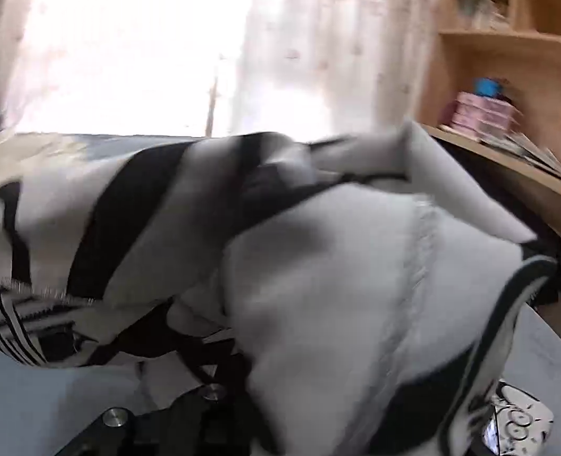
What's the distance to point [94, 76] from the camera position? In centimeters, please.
122.1
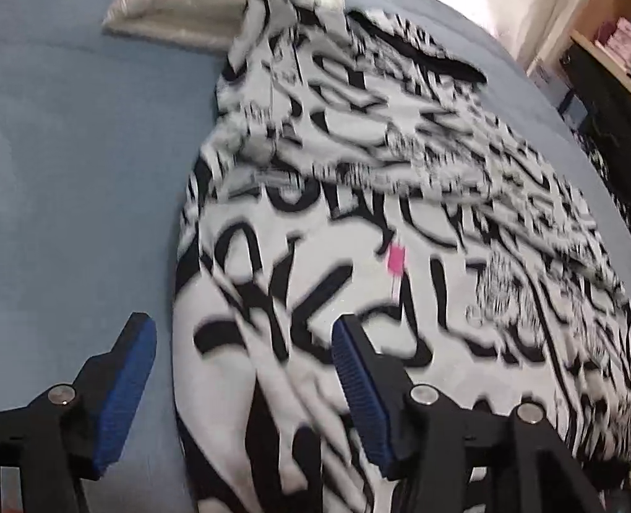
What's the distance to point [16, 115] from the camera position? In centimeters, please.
27.2
